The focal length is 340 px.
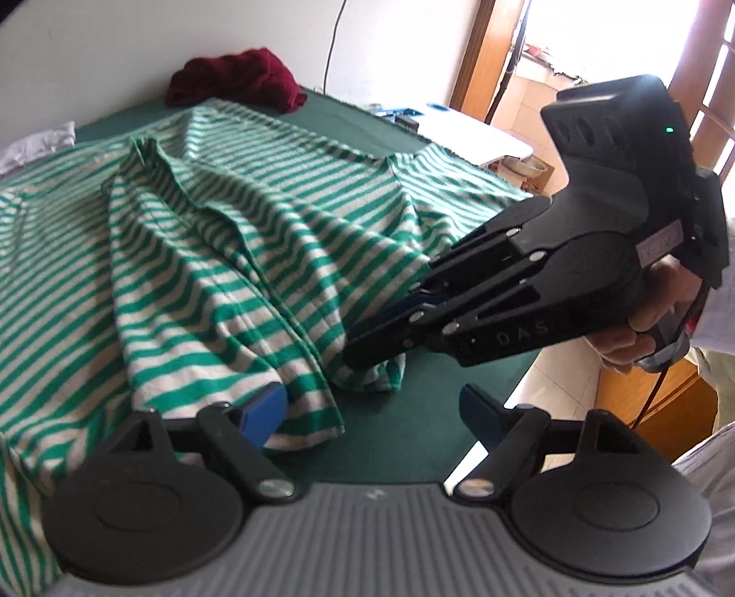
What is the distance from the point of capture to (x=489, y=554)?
4.1 cm

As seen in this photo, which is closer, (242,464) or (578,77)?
(242,464)

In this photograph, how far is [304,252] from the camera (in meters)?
0.21

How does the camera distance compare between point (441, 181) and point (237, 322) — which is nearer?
point (237, 322)

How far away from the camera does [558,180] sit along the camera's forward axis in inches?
89.46

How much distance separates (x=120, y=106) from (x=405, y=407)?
2.496 ft

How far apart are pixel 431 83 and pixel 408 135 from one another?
91.9cm

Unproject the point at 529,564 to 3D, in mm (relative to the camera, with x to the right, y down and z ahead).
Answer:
(23, 39, 37)

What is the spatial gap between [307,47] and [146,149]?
663mm

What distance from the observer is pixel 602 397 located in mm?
1120

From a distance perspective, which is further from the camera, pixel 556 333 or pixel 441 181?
pixel 441 181

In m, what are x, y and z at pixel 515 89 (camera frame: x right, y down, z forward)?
(0.975, -1.566, 1.972)

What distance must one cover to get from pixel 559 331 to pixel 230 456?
0.349 feet

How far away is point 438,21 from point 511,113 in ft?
5.04

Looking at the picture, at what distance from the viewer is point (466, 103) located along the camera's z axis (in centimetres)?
130.2

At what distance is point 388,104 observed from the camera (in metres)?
1.06

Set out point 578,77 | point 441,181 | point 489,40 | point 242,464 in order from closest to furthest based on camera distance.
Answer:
point 242,464
point 441,181
point 489,40
point 578,77

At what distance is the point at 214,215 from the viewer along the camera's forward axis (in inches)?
9.22

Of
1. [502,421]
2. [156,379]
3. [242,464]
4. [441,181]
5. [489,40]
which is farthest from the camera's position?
[489,40]

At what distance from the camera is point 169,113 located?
0.45 meters

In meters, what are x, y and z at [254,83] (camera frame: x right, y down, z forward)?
(-0.221, -0.393, 0.481)

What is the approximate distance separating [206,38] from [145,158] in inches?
19.42

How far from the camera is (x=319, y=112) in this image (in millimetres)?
500
